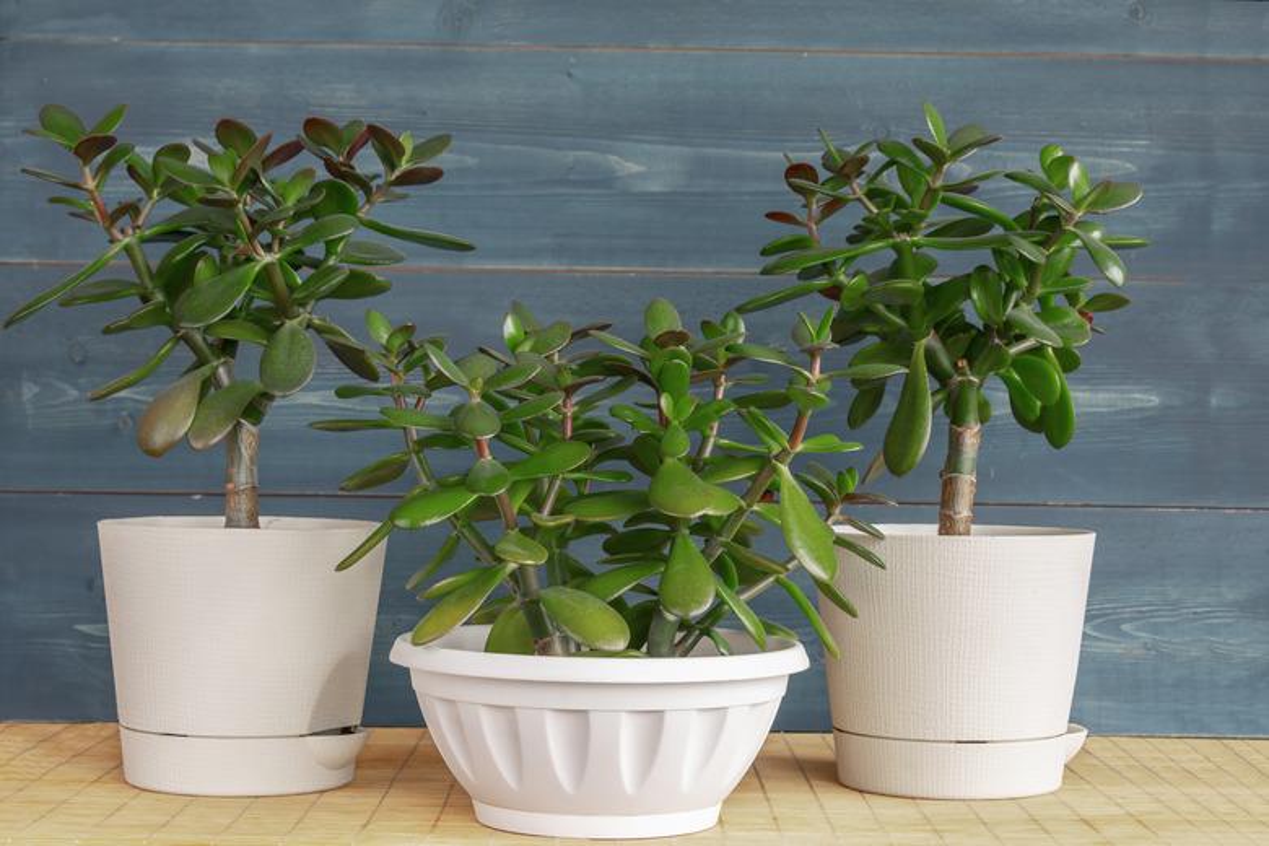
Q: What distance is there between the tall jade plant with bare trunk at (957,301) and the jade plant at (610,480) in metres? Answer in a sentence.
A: They're about 0.23 m apart.
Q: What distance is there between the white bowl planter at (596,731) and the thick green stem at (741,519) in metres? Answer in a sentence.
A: They're about 0.15 m apart.
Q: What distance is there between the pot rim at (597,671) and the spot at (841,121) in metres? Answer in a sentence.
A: They're about 0.53 m apart.
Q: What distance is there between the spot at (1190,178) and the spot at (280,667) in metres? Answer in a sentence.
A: They're about 0.71 m apart.
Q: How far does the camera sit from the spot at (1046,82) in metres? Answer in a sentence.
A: That's 1.68 m.
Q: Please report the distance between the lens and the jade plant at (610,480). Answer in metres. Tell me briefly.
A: Looks like 1.39 m.
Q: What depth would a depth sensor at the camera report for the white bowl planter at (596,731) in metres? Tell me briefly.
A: Approximately 1.31 m.
